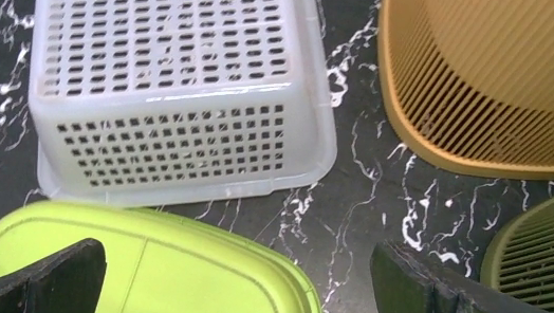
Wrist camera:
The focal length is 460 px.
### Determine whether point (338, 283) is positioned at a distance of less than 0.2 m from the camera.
No.

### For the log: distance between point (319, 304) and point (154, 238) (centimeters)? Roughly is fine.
14 cm.

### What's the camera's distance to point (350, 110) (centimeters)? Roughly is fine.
43 cm.

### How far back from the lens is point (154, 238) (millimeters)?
305 mm.

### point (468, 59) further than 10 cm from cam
Yes.

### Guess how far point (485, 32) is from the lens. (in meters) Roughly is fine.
0.30 m.

